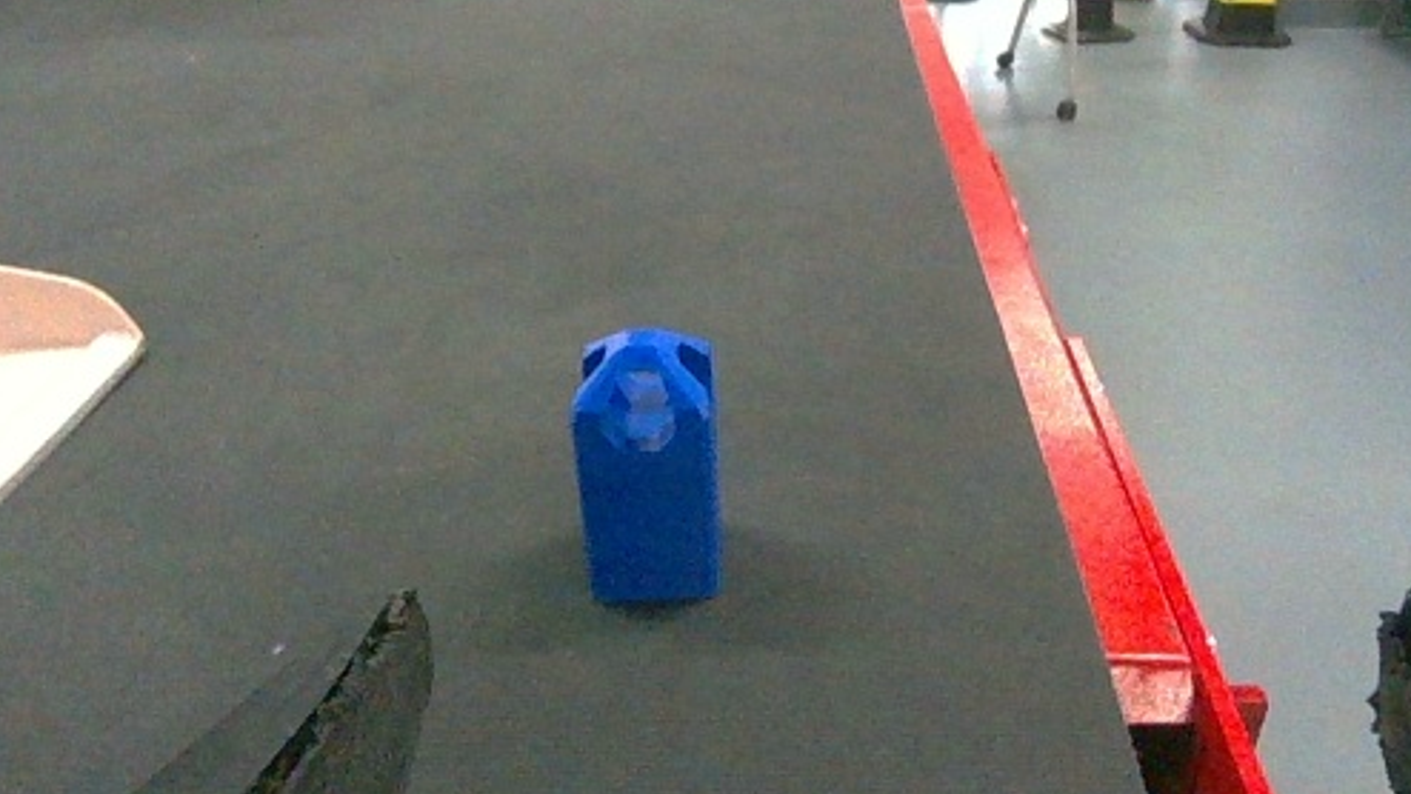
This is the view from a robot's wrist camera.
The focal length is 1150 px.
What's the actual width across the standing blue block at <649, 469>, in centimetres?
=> 4.6 cm
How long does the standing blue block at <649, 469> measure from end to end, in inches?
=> 3.9 in
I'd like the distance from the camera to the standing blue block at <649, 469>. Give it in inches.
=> 14.9 in
